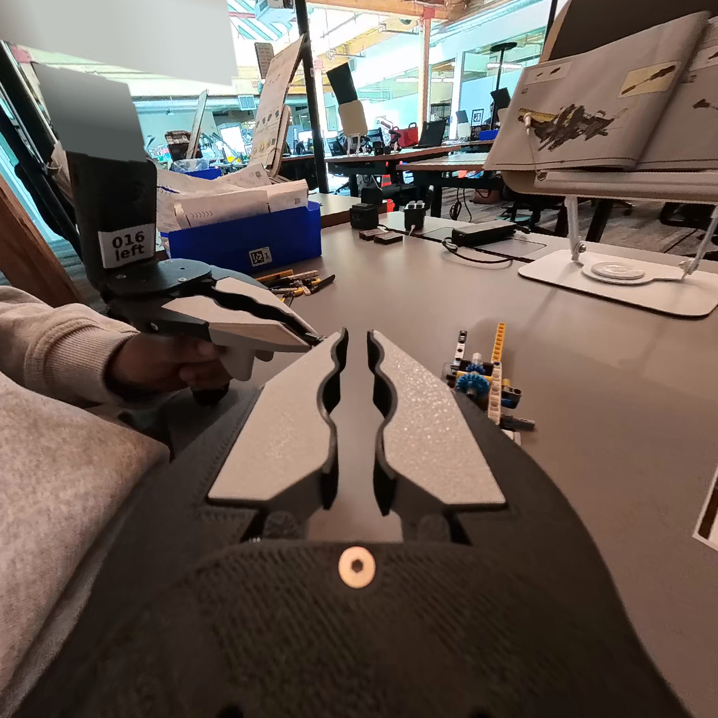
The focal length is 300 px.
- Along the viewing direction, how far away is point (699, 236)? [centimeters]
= 244.3
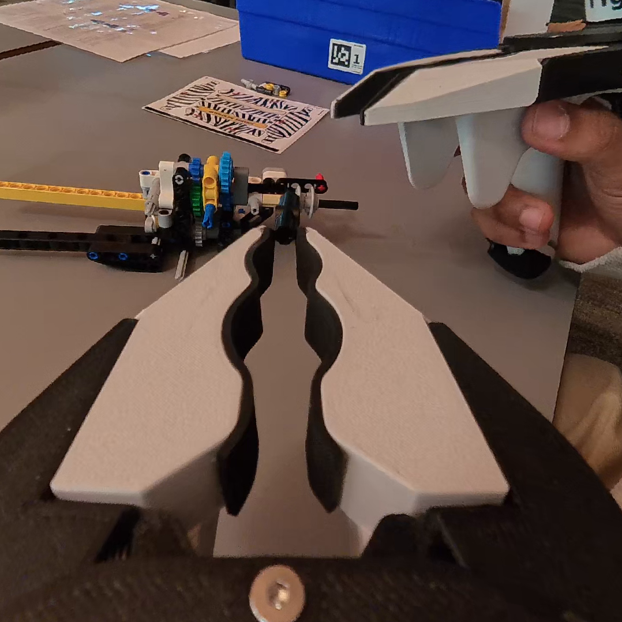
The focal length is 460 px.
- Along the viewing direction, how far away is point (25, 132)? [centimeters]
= 35.6
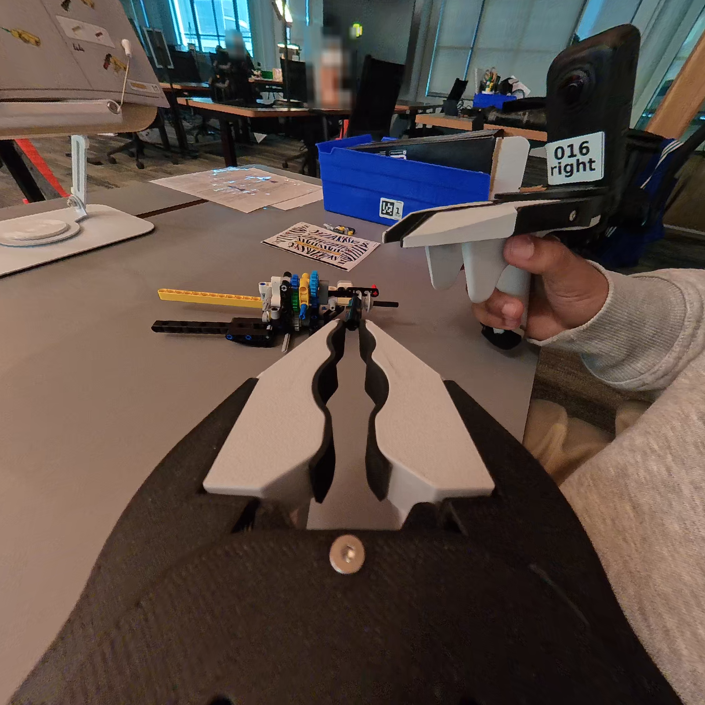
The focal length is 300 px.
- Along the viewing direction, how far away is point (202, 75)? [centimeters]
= 443.2
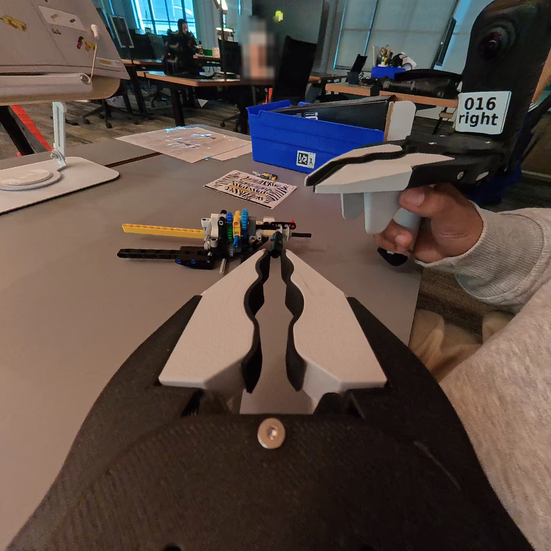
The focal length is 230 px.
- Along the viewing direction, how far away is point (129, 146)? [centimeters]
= 56.6
